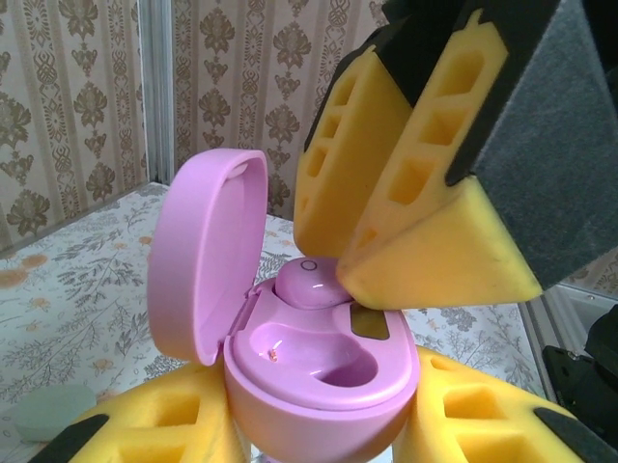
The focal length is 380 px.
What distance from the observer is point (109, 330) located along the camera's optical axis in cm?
42.1

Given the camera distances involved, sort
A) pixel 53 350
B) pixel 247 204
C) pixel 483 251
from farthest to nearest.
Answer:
pixel 53 350
pixel 247 204
pixel 483 251

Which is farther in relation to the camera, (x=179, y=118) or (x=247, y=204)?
(x=179, y=118)

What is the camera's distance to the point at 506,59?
0.063 meters

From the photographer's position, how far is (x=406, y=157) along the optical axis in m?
0.079

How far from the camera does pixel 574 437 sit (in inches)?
2.44

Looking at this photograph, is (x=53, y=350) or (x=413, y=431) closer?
(x=413, y=431)

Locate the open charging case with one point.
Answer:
(208,260)

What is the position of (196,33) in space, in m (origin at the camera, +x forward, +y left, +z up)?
(0.672, 0.209, 0.359)

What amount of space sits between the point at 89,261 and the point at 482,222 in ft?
1.860

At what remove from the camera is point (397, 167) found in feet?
0.264

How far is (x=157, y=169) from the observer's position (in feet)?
2.608

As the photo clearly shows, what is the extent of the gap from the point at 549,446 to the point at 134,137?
0.806m

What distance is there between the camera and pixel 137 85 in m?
0.700

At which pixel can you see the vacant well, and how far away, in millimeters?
(319, 365), 79 millimeters

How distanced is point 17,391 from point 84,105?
44.5cm

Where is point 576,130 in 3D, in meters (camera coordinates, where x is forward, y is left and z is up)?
(0.065, -0.046, 0.018)

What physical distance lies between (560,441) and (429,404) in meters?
0.021

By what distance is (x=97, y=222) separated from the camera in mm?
603
